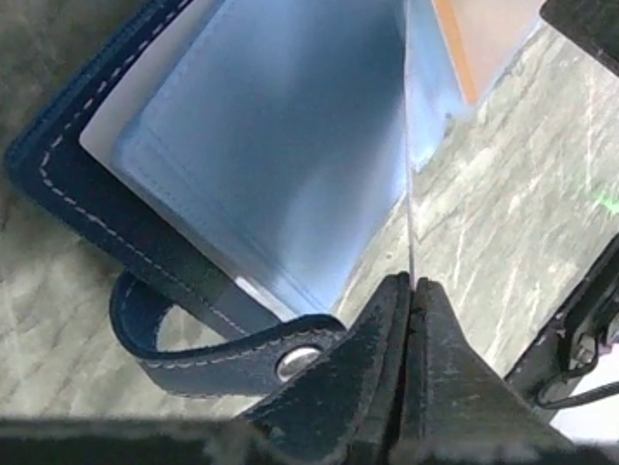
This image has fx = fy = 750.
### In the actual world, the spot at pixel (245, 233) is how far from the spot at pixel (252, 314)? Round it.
Roughly 3 cm

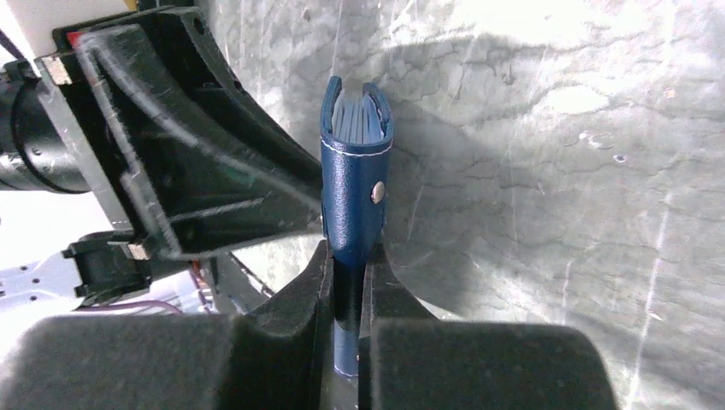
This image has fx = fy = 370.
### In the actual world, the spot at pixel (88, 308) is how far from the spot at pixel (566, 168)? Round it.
Roughly 53 cm

